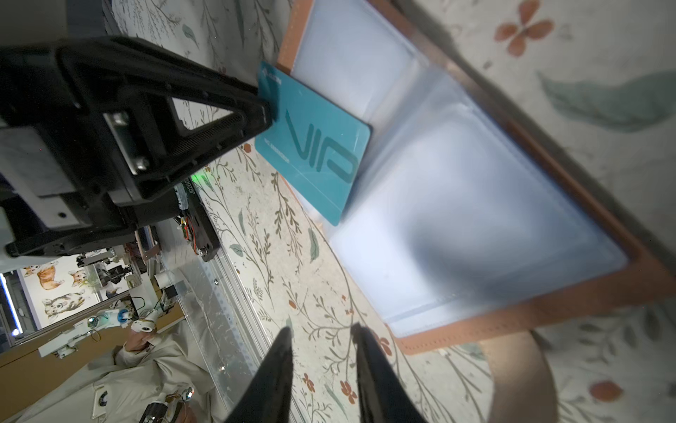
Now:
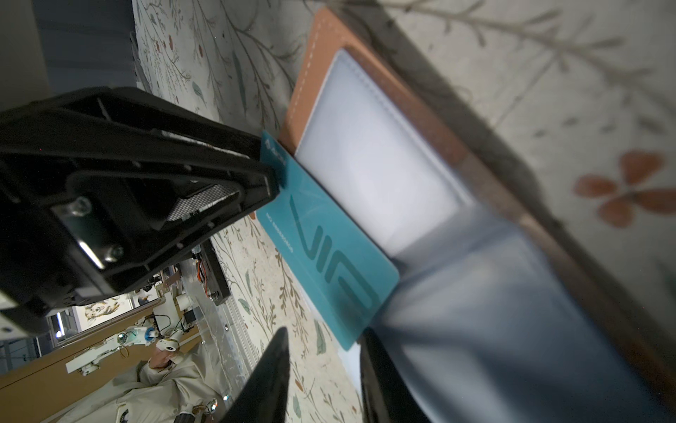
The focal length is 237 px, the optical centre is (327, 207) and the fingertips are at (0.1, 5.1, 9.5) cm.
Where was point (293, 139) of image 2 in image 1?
[290, 56]
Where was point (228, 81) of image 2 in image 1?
[225, 14]
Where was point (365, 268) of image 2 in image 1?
[348, 141]
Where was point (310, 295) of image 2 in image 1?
[305, 195]
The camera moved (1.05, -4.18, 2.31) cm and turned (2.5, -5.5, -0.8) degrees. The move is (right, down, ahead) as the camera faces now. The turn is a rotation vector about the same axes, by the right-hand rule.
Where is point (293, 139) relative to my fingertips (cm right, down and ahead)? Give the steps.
Same point in image 1: (290, 56)
Lens distortion: small, but non-square pixels can throw off triangulation
Depth ≈ 10.8 cm
Right of the camera ≈ -1.6 cm
Down from the camera ≈ -2.9 cm
Offset = (right, down, depth) - fingertips = (-1.6, -2.9, 10.8) - (0.1, 5.1, 9.5) = (-1.7, -8.0, 1.3) cm
Would the fingertips close on that exact spot? no
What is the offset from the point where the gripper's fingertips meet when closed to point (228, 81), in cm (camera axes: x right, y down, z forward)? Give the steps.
Same point in image 1: (225, 14)
Lens distortion: small, but non-square pixels can throw off triangulation
Depth ≈ 15.0 cm
Right of the camera ≈ -6.2 cm
Down from the camera ≈ -7.4 cm
Offset = (right, down, depth) - fingertips = (-6.2, -7.4, 15.0) - (0.1, 5.1, 9.5) = (-6.3, -12.5, 5.5) cm
Would the fingertips close on that exact spot? no
